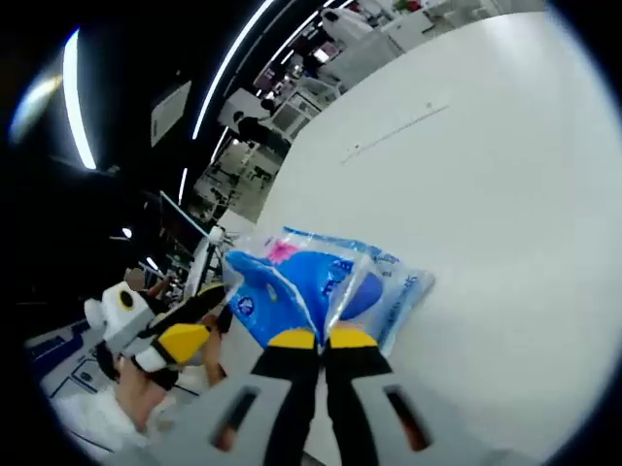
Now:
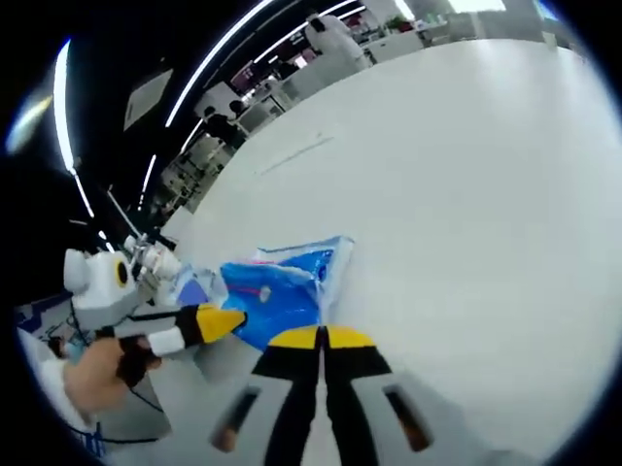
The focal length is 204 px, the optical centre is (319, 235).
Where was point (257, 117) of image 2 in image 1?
[288, 115]
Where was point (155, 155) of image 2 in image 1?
[185, 169]
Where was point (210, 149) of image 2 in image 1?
[242, 155]
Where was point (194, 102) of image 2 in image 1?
[217, 111]
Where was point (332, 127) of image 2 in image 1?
[438, 99]
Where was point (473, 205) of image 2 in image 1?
out of view
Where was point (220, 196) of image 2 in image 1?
[304, 181]
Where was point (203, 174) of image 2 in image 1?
[238, 180]
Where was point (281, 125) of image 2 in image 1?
[349, 107]
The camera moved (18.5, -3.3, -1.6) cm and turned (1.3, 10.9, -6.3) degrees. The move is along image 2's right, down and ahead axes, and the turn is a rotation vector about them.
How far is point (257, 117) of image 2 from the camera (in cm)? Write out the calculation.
In image 1: (288, 115)
Lens distortion: too large to triangulate
Depth by eye ≈ 250.8 cm
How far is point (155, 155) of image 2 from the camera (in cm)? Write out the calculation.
In image 1: (185, 169)
Lens distortion: too large to triangulate
Depth by eye ≈ 395.3 cm
